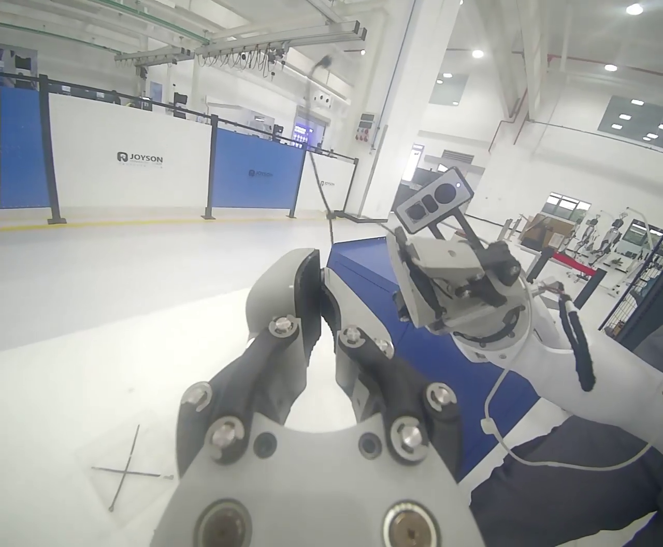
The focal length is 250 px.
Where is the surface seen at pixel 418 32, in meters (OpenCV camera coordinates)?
(1.439, -3.611, 3.477)

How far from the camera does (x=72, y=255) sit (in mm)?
1745

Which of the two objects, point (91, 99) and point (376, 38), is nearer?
point (91, 99)

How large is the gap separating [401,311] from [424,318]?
0.026 m

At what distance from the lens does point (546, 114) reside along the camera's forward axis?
5134mm

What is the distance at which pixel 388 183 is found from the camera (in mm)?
4560

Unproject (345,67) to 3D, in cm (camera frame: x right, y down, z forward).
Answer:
(44.9, -396.1, 461.0)

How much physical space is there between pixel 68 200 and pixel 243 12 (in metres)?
4.505

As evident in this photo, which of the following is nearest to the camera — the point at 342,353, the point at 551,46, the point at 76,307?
the point at 342,353

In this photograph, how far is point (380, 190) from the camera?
179.44 inches

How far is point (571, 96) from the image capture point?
4774mm

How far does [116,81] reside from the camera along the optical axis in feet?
13.425

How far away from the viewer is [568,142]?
4885 mm

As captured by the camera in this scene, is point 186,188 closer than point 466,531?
No

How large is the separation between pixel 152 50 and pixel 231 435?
6.556 metres

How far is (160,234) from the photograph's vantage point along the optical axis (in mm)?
2373

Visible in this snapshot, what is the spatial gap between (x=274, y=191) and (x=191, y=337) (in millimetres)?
3389

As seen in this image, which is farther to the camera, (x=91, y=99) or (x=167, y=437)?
(x=91, y=99)

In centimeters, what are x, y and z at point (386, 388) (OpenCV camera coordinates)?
(1.9, 3.4, 7.2)

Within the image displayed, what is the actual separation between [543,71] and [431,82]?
3.338m

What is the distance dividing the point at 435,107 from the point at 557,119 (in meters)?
2.666

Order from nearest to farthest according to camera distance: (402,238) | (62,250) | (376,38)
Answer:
1. (402,238)
2. (62,250)
3. (376,38)

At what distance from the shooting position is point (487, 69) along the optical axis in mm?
5048
